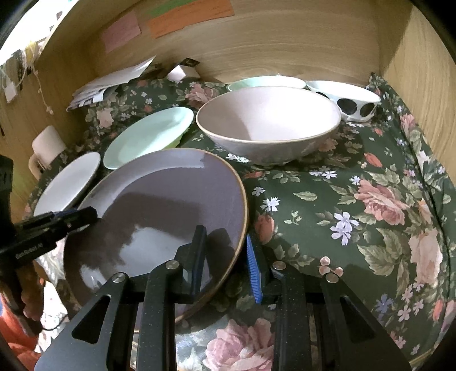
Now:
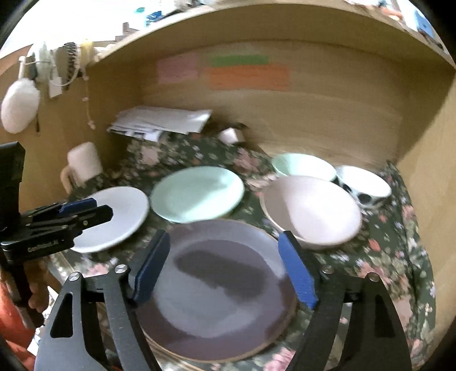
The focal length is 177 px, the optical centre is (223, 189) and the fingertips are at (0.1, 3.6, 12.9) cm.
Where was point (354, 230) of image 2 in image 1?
[334, 126]
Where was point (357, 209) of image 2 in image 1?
[335, 107]
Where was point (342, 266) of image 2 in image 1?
[328, 184]
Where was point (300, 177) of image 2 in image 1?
[253, 88]
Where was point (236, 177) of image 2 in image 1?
[189, 111]
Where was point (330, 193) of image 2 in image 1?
[293, 97]
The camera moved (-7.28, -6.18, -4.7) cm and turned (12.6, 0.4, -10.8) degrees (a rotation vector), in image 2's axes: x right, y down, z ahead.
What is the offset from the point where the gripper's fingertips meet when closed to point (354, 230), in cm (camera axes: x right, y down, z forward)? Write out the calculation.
Same point in image 1: (334, 126)
Lens distortion: too large to triangulate
Depth by eye ≈ 17.7 cm
Right of the camera ≈ 17.0 cm
Down from the camera ≈ 5.3 cm
From the fingertips = (right, down, depth) − fingertips = (17.0, 5.3, 17.7) − (0.1, 3.6, 12.9) = (16.9, 1.7, 4.8) cm
Between the fingers? no
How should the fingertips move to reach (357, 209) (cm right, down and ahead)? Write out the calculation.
Same point in image 1: (335, 107)
Lens distortion: too large to triangulate
Depth by eye ≈ 20.6 cm
Right of the camera ≈ 20.1 cm
Down from the camera ≈ 3.0 cm
From the fingertips = (right, down, depth) − fingertips = (20.1, 3.0, 20.6) − (0.1, 3.6, 12.9) = (20.0, -0.6, 7.7) cm
Between the fingers? no
